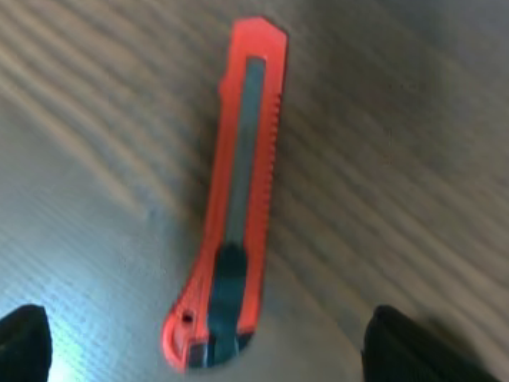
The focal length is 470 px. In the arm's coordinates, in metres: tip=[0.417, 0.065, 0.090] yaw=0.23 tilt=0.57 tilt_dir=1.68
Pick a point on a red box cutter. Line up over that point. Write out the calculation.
Red box cutter: pixel (210, 322)
Where the gripper would land: (182, 274)
Gap right in the image ~ 0.011 m
Gap up in the image ~ -0.018 m
Image right, in the arm's axes = (cos(yaw), sin(yaw)) = (cos(0.23), sin(0.23)) = (0.974, 0.228)
Image up, in the arm's axes = (-sin(yaw), cos(yaw)) = (-0.228, 0.974)
Move = gap right * image right + gap up * image up = 0.011 * (0.974, 0.228) + (-0.018) * (-0.228, 0.974) = (0.015, -0.015) m
Target = tip + move = (0.417, 0.065) + (0.015, -0.015) = (0.432, 0.050) m
Distance to move = sqrt(0.015**2 + (-0.015)**2) = 0.021 m
Lined up before moving (within 0.02 m)? 0.021 >= 0.02, so no
